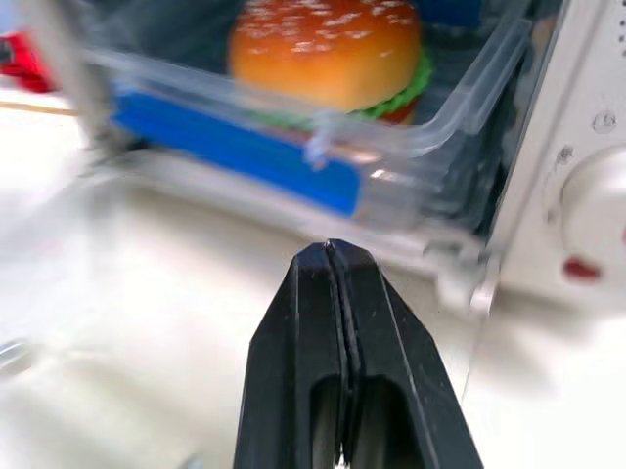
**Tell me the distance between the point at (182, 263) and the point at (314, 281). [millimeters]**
168 mm

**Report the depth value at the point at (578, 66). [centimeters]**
10.0 cm

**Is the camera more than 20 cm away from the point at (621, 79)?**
nope

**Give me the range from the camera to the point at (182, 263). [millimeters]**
223 mm

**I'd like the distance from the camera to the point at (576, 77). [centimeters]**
10.2 cm

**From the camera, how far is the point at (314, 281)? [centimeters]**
7.3 cm

